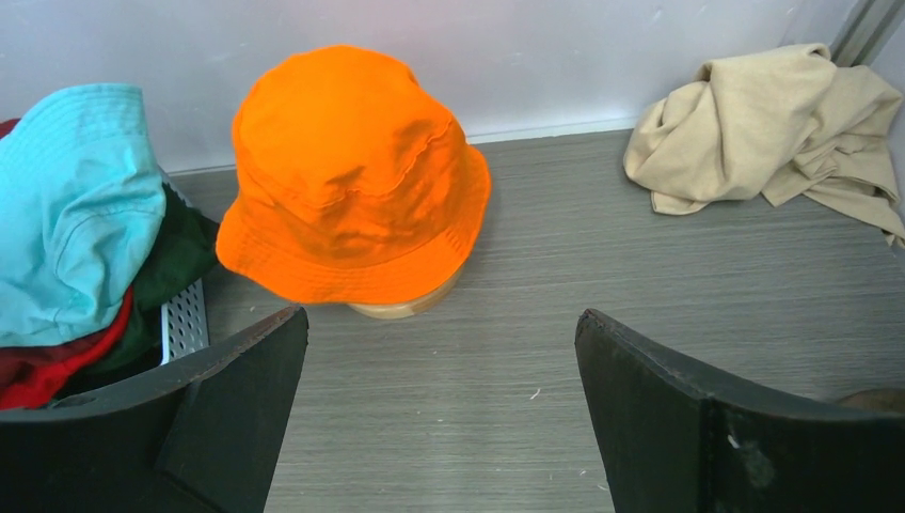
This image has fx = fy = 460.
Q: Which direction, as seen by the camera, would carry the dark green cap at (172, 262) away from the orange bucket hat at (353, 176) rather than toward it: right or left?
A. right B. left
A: B
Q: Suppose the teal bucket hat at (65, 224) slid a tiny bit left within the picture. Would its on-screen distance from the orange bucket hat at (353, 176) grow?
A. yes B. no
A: A
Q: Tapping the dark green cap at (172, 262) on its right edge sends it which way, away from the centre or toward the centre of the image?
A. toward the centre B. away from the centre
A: B
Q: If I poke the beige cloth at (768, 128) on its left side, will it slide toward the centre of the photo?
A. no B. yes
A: A
